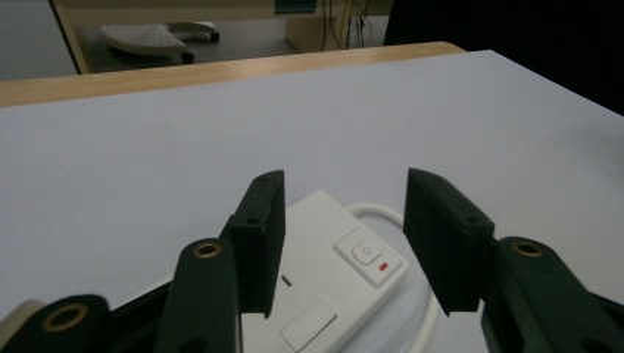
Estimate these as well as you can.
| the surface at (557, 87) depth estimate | 0.530m |
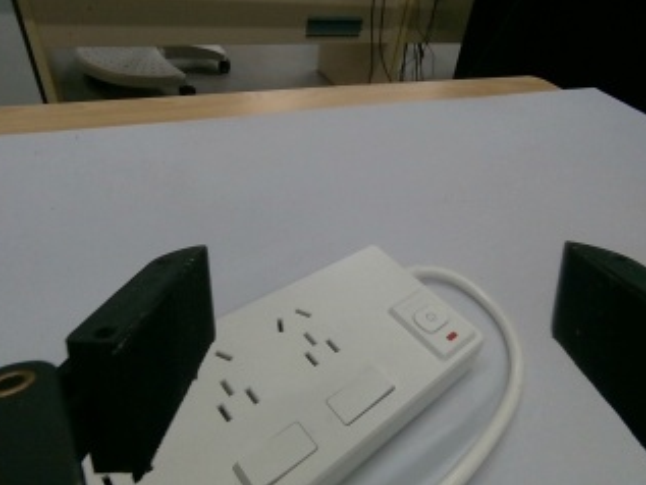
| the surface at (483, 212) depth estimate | 0.349m |
